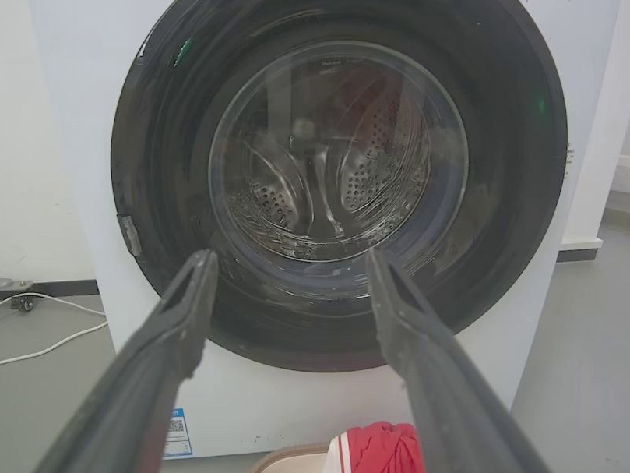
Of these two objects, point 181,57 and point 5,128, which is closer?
point 181,57

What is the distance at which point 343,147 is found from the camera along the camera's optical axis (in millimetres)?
477

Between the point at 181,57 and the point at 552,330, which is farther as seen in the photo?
the point at 552,330

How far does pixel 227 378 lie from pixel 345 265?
0.776 ft

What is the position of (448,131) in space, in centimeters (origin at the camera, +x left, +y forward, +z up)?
(-15.5, 45.5, 12.3)

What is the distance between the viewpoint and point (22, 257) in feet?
3.443

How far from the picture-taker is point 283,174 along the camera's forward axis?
18.95 inches

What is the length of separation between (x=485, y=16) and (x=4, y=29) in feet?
3.291

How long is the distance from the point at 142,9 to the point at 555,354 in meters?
1.018

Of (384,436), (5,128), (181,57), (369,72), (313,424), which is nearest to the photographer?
(181,57)

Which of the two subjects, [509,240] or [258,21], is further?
[509,240]

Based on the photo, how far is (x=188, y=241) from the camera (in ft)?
1.443

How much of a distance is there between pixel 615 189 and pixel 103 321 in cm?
198.5

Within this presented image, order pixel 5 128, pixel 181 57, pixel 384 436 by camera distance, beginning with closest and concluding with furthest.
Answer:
pixel 181 57 → pixel 384 436 → pixel 5 128

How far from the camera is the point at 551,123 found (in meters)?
0.408

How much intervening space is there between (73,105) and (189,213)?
0.527 feet

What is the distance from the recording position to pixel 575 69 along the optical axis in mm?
427

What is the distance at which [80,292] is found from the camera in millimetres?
1119

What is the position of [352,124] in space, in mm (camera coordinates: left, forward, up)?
(-44, 462, 135)

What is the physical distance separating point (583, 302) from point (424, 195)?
2.769 ft

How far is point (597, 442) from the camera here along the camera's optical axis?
677 mm

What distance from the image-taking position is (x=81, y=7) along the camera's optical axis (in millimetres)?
345

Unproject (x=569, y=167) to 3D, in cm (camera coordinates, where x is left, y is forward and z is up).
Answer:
(-31.1, 47.3, 8.5)
